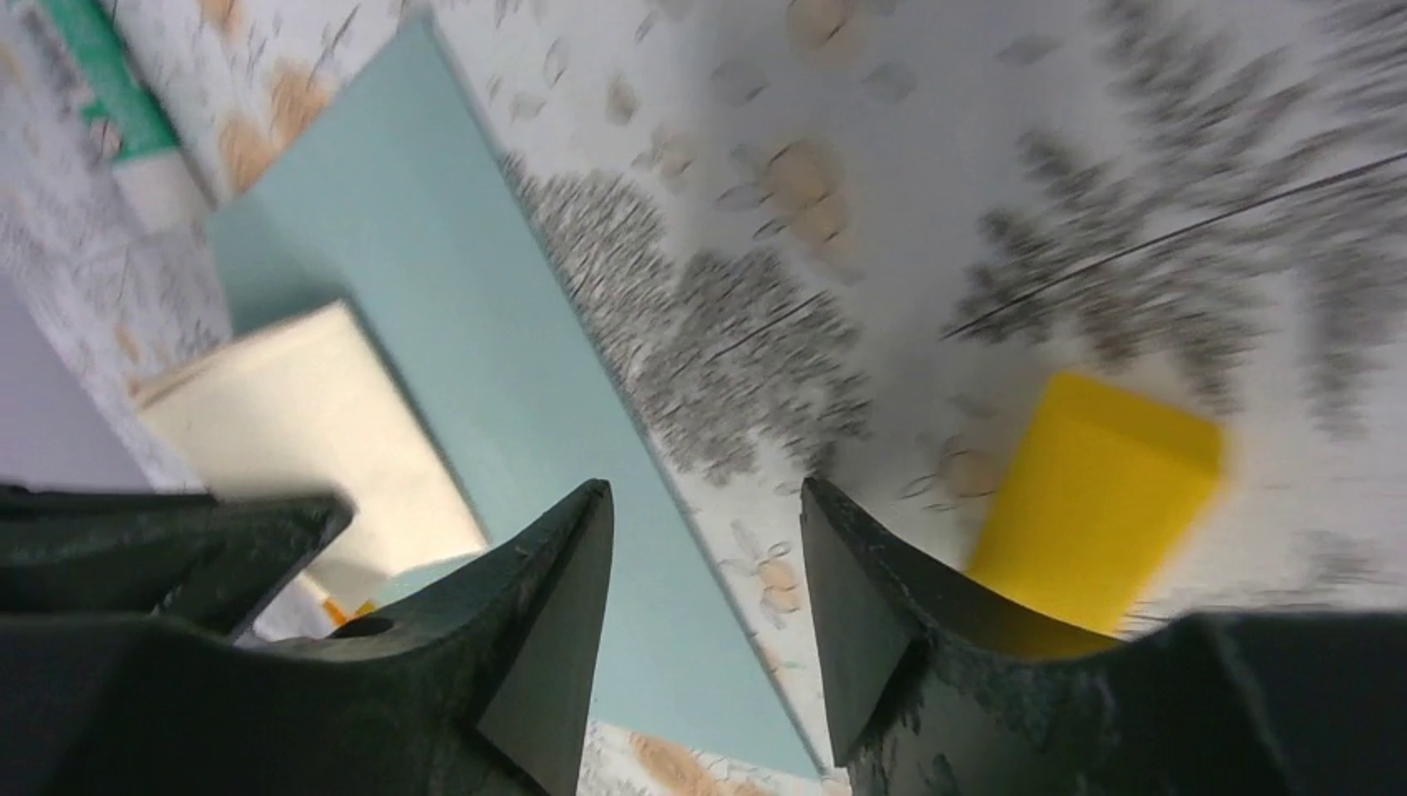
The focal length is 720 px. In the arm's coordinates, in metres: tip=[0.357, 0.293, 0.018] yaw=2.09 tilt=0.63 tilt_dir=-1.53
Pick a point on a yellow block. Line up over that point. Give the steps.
Yellow block: at (1110, 480)
Where the gripper would land: (739, 460)
Error right in the image ~ 0.069 m
Error up in the image ~ 0.033 m, ignoring height (the point only appears below the landing spot because of the viewpoint)
Image right, in the arm's axes = (cos(yaw), sin(yaw)) = (cos(2.09), sin(2.09)) = (-0.496, 0.868)
Image up, in the arm's axes = (-sin(yaw), cos(yaw)) = (-0.868, -0.496)
Move = error right * image right + error up * image up = 0.069 * (-0.496, 0.868) + 0.033 * (-0.868, -0.496) = (-0.063, 0.044) m
New position = tip + move = (0.357, 0.293) + (-0.063, 0.044) = (0.294, 0.337) m
Distance to move = sqrt((-0.063)**2 + 0.044**2) = 0.077 m
Lined up already (within 0.02 m)? 0.077 >= 0.02, so no
